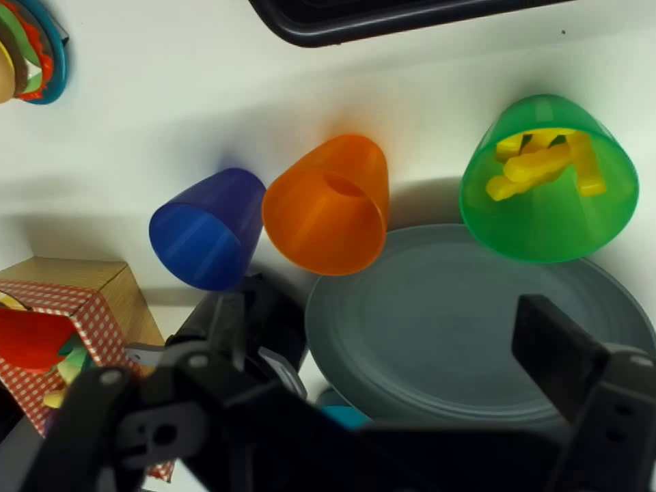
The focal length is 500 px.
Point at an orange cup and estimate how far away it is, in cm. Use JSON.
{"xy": [329, 219], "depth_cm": 35.9}
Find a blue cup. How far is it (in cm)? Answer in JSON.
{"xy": [202, 238], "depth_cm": 41.9}
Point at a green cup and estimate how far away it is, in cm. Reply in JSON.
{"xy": [551, 222], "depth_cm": 27.9}
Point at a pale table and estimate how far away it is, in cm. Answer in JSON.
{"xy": [134, 96], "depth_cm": 40.3}
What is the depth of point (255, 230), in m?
0.383
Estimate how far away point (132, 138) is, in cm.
43.1
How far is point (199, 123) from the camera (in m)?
0.397
